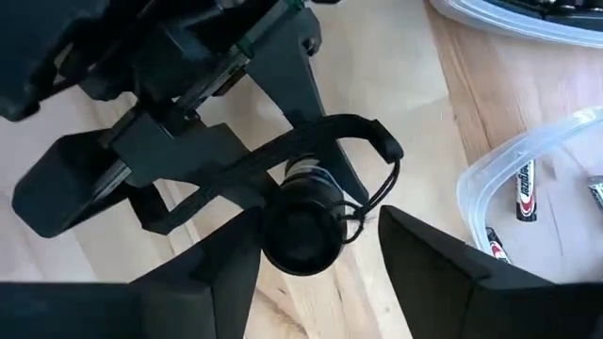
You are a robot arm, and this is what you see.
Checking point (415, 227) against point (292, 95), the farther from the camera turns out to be point (292, 95).
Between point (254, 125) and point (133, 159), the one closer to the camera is point (133, 159).
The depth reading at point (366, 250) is 202 millimeters.
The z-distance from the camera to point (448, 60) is 177 millimeters.
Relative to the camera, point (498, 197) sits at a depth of 185 millimeters.
